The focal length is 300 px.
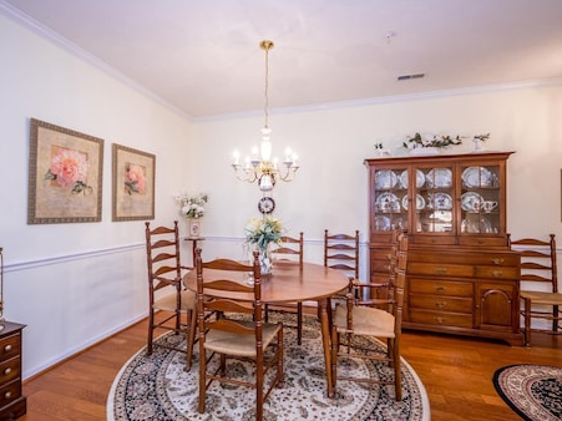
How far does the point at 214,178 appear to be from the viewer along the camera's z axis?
4519 millimetres

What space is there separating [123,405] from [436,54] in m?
3.83

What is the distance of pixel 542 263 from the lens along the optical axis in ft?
11.7

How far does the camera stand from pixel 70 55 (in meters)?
2.59

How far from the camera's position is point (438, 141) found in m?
3.65

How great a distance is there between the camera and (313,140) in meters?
4.19

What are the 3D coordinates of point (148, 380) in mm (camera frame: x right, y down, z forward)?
(-1031, 1318, 2286)

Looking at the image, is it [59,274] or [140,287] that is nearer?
[59,274]

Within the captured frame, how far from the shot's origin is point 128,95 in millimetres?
3267

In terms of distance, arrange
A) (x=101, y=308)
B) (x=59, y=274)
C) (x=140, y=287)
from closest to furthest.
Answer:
(x=59, y=274) → (x=101, y=308) → (x=140, y=287)

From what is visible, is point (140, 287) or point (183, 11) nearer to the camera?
point (183, 11)

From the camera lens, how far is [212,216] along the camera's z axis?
4555 millimetres

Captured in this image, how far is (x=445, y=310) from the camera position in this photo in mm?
3300

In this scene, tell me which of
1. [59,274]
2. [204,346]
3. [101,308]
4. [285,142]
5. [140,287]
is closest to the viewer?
[204,346]

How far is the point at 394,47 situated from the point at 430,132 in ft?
4.70

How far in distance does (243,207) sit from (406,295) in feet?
7.84

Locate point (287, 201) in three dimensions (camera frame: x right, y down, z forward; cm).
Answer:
(7, -13, 428)

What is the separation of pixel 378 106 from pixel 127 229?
11.2 ft

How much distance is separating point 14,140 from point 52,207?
1.89ft

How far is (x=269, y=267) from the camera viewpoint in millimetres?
2626

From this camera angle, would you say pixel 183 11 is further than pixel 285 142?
No

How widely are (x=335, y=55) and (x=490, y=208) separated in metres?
2.35

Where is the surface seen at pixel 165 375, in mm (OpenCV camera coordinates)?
(-932, 1317, 2361)
